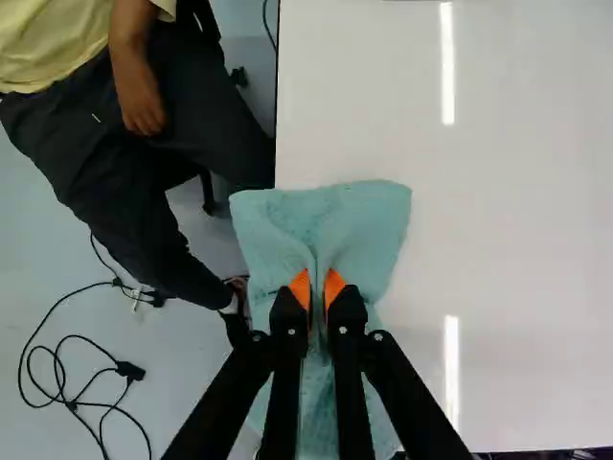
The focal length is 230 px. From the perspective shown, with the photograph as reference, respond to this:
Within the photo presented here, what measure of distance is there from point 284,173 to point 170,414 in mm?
1299

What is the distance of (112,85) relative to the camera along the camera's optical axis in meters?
0.422

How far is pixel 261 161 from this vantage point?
0.476 m

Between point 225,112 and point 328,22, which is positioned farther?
point 225,112

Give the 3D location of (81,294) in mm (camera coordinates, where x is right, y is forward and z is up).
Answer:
(-1119, 1070, -271)

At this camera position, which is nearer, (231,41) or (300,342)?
(300,342)

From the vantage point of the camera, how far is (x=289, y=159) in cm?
23.9

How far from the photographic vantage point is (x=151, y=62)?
0.407m

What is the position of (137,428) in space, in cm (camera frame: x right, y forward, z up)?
(-80.9, 100.5, -86.7)

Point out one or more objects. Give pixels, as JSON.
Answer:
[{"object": "loose cable", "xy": [57, 368]}, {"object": "green towel", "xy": [370, 225]}]

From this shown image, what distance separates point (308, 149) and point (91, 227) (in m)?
0.528

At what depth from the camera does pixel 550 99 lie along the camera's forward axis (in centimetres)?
22.4

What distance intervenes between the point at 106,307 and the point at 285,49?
1354mm

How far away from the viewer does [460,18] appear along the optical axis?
9.30 inches

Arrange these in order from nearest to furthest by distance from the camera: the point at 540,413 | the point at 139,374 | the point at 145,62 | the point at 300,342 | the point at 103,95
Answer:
1. the point at 300,342
2. the point at 540,413
3. the point at 145,62
4. the point at 103,95
5. the point at 139,374

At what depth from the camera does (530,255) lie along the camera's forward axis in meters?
0.212

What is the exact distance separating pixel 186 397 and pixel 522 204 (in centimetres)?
132.2

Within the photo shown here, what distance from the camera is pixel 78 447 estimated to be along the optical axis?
102.1 cm
